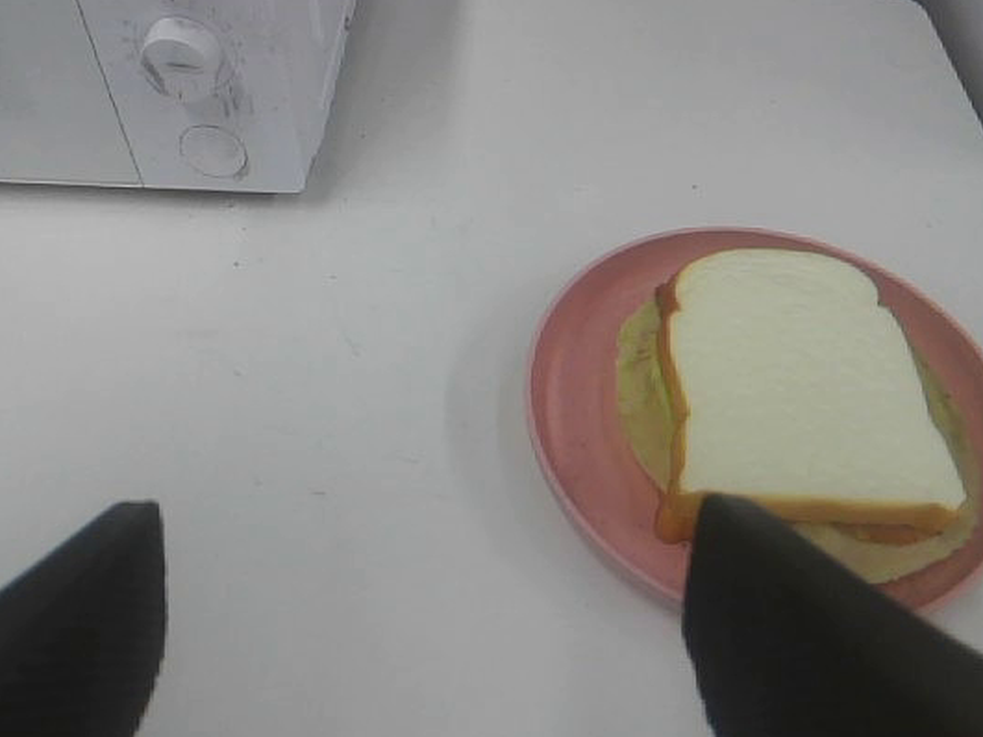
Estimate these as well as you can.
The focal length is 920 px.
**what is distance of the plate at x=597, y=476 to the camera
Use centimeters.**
~41.3 centimeters

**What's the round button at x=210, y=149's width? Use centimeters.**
~3.6 centimeters

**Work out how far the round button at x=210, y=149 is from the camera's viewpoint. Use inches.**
~19.7 inches

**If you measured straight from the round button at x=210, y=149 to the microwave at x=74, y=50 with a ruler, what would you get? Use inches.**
~3.2 inches

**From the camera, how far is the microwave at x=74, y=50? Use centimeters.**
~46.0 centimeters

